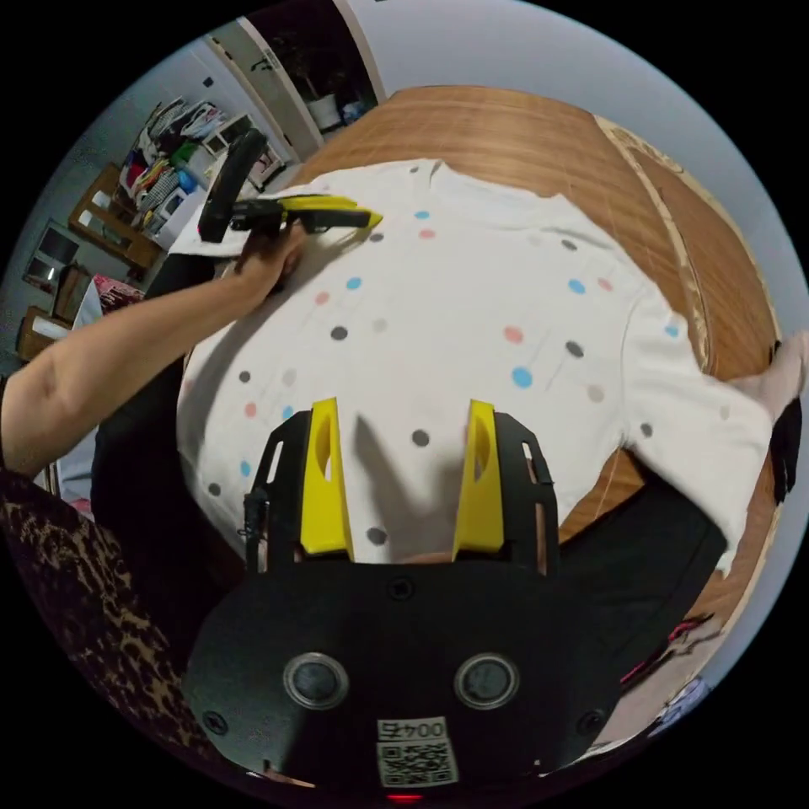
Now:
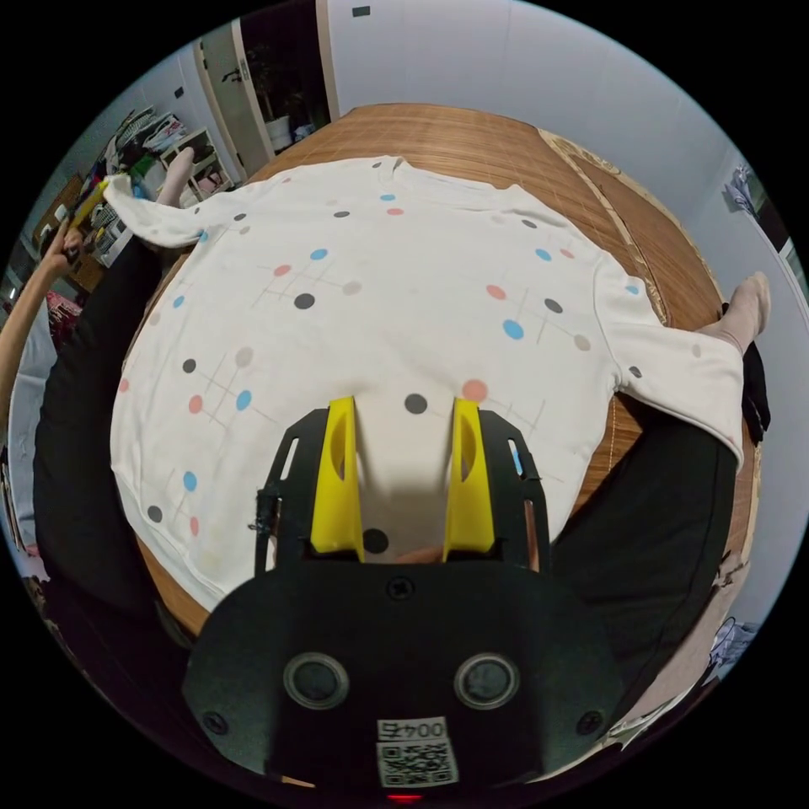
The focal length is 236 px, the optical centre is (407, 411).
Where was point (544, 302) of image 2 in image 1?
[565, 345]
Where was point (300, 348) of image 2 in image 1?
[334, 378]
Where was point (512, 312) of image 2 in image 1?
[527, 357]
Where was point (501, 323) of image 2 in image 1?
[512, 369]
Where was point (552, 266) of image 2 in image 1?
[584, 301]
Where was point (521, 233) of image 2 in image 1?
[557, 257]
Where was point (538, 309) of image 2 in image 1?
[556, 354]
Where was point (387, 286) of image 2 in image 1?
[411, 323]
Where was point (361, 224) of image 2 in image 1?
[393, 248]
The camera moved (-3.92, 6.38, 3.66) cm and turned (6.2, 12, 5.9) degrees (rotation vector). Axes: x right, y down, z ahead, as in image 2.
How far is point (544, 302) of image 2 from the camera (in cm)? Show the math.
Same point in image 1: (565, 345)
Lens distortion: too large to triangulate
Estimated depth ≈ 23.3 cm
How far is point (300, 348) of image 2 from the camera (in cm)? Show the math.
Same point in image 1: (334, 378)
Lens distortion: too large to triangulate
Estimated depth ≈ 21.9 cm
